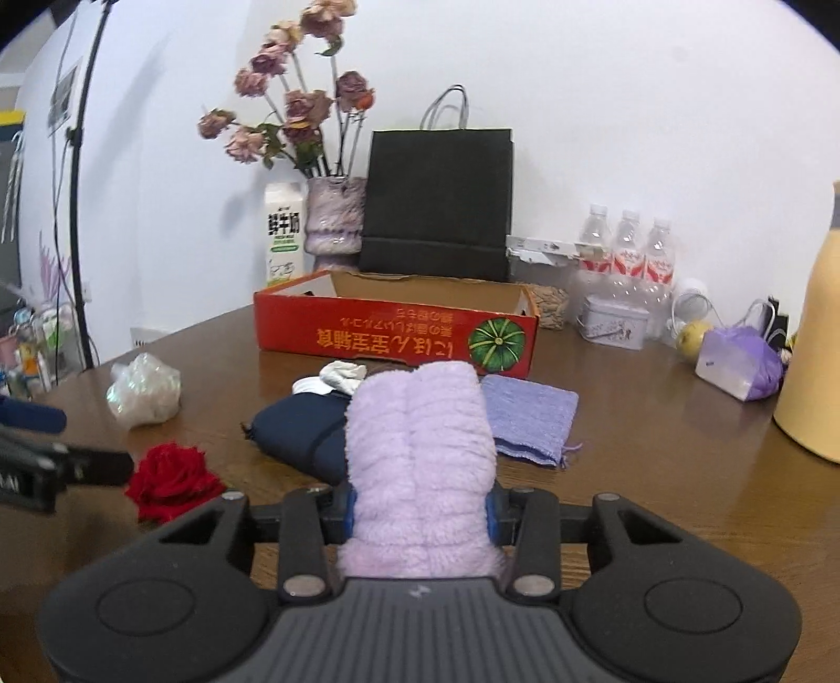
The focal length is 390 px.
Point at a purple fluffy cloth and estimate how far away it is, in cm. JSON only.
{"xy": [421, 451], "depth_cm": 10.8}
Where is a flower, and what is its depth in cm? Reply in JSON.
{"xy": [170, 482], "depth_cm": 17.3}
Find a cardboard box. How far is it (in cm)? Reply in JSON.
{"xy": [409, 319], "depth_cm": 39.7}
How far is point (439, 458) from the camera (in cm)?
10.5
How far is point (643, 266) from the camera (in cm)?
57.4
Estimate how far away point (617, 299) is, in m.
0.60
